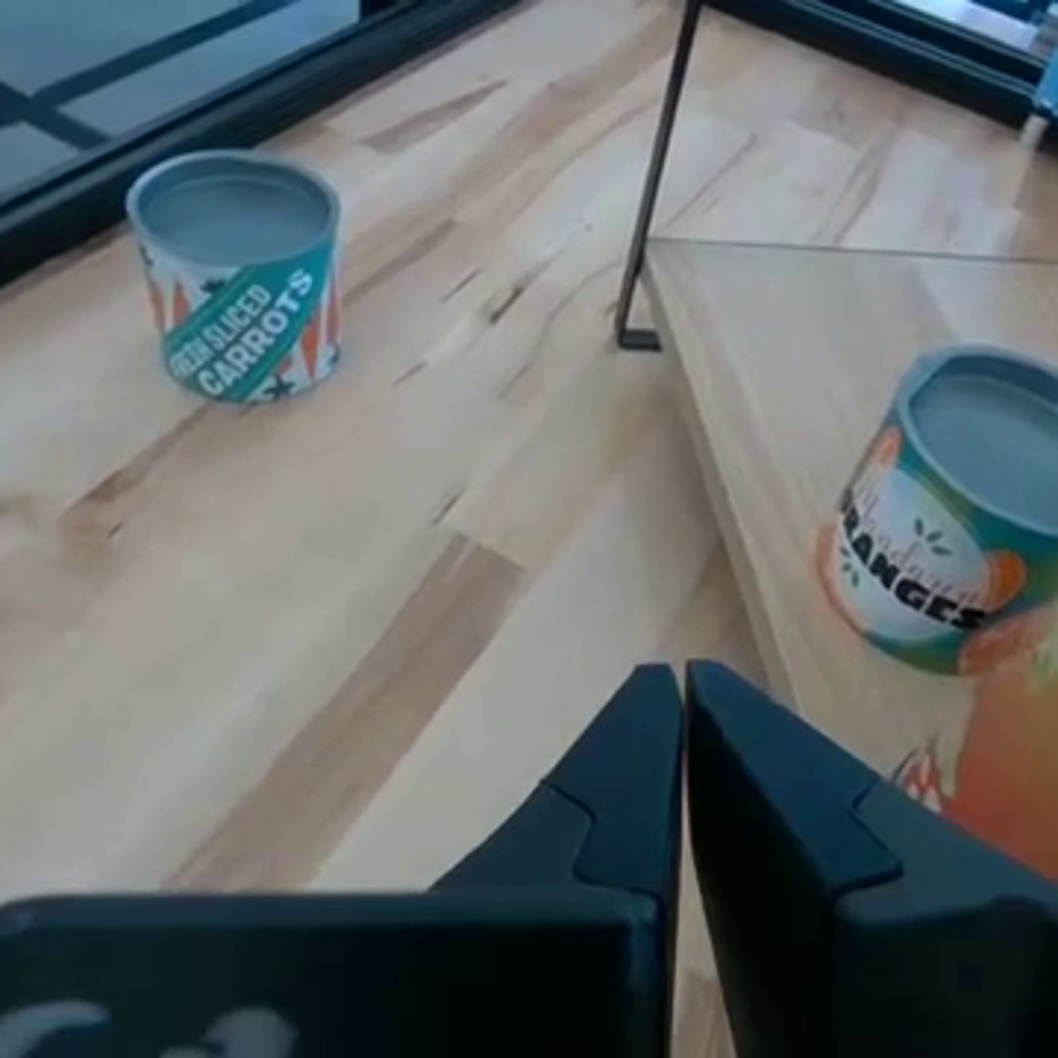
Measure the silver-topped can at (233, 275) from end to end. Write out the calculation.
Physical size: about 8.4 cm
Endpoints: (233, 151), (233, 401)
Size in the image = 401 - 151 = 250 px
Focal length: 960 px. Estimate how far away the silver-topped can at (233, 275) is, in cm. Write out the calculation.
Distance = focal length * physical size / size in the image = 960 * 8.4 / 250 = 32.3 cm
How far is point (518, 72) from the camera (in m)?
0.52
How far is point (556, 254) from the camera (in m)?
0.42
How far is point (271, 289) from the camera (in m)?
0.30
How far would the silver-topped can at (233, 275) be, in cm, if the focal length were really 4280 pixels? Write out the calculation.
Distance = focal length * physical size / size in the image = 4280 * 8.4 / 250 = 143.8 cm
